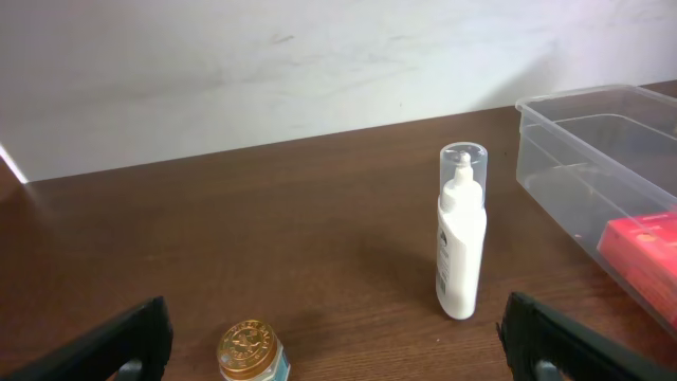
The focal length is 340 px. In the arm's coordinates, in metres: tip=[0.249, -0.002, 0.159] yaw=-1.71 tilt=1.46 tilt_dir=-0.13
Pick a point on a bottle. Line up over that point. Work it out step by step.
Bottle: pixel (461, 239)
Where the gripper would land: below the picture
Gap right in the picture ≈ 0.071 m
Gap up in the picture ≈ 0.111 m
Picture right, in the arm's axes = (cos(yaw), sin(yaw)) = (cos(-1.71), sin(-1.71)) = (-0.139, -0.990)
Picture up, in the arm's axes = (-sin(yaw), cos(yaw)) = (0.990, -0.139)
Move = gap right × picture right + gap up × picture up = 0.071 × (-0.139, -0.990) + 0.111 × (0.990, -0.139) = (0.100, -0.086) m
Target = tip + move = (0.249, -0.002) + (0.100, -0.086) = (0.349, -0.088) m
Length of the move = √(0.100² + (-0.086)²) = 0.132 m
Lined up before moving (within 0.02 m)? 0.132 ≥ 0.02, so no
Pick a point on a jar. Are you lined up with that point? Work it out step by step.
Jar: pixel (251, 351)
Where the gripper would land: below the picture
Gap right in the picture ≈ -0.071 m
Gap up in the picture ≈ 0.068 m
Picture right, in the arm's axes = (cos(yaw), sin(yaw)) = (cos(-1.71), sin(-1.71)) = (-0.139, -0.990)
Picture up, in the arm's axes = (-sin(yaw), cos(yaw)) = (0.990, -0.139)
Move = gap right × picture right + gap up × picture up = -0.071 × (-0.139, -0.990) + 0.068 × (0.990, -0.139) = (0.077, 0.061) m
Target = tip + move = (0.249, -0.002) + (0.077, 0.061) = (0.326, 0.059) m
Length of the move = √(0.077² + 0.061²) = 0.098 m
Lined up (within 0.02 m)? 0.098 ≥ 0.02, so no
